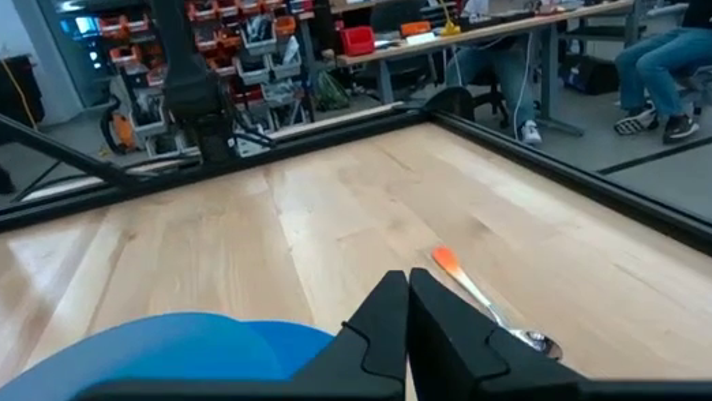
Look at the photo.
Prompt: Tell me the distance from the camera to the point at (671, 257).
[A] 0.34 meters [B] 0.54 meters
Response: [A]

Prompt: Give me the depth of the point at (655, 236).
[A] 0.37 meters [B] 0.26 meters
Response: [A]

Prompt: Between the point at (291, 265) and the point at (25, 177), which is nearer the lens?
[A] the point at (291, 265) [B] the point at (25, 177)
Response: [A]

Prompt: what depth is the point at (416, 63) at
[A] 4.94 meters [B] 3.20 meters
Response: [B]

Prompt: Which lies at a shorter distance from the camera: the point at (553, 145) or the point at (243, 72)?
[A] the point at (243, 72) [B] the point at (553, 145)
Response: [A]

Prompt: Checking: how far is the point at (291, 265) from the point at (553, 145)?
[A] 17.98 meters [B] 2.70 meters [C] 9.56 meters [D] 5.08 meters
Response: [B]

